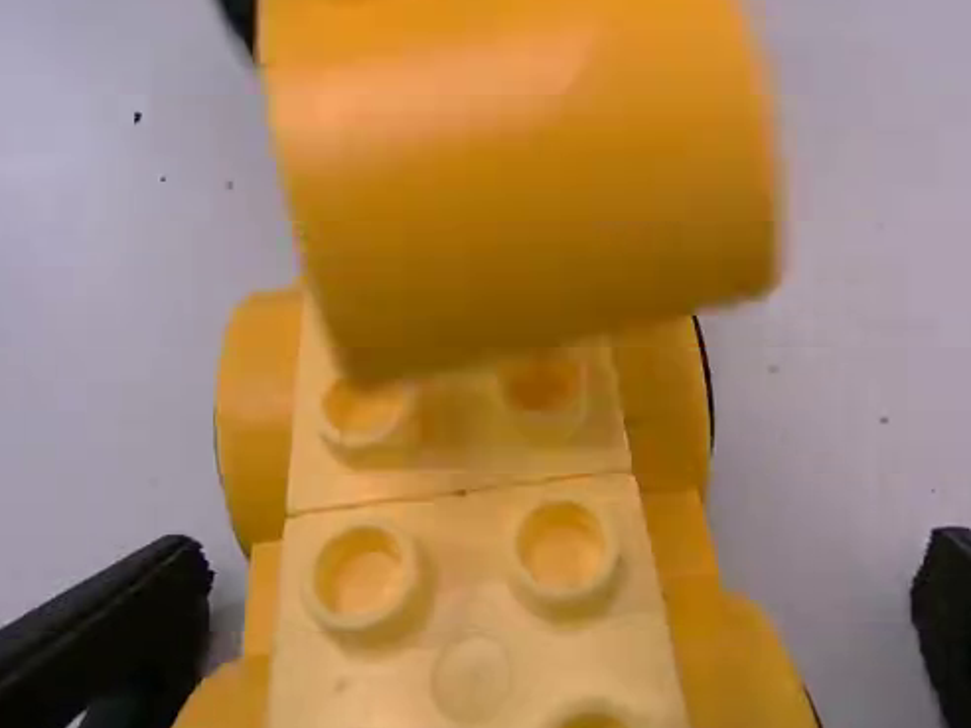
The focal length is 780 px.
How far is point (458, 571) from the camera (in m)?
0.066
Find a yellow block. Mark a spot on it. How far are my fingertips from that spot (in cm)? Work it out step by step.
Where the fingertips would meet: pixel (568, 577), depth ≈ 9.5 cm
Yellow block: pixel (514, 72), depth ≈ 5.2 cm
Forward = object depth - fingertip depth = 5.2 - 9.5 = -4.3 cm
Right of the fingertips ≈ -0.4 cm
Down from the fingertips ≈ -5.0 cm
Distance = √(forward² + right² + down²) = √((-4.3)² + (-0.4)² + (-5.0)²) = 6.6 cm
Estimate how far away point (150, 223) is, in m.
0.150
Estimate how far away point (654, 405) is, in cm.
9.0
